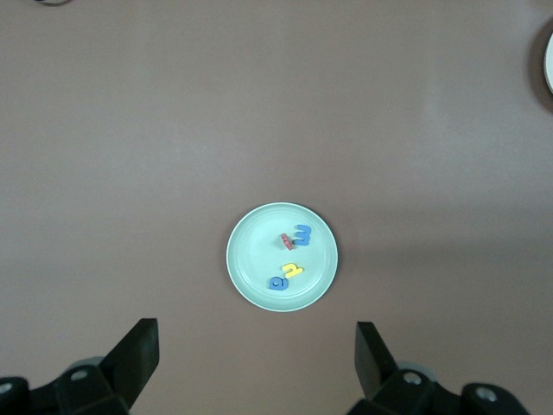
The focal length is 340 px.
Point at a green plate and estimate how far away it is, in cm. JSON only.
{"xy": [257, 254], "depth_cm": 62.5}
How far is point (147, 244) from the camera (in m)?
0.633
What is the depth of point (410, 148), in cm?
60.3
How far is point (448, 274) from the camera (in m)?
0.621
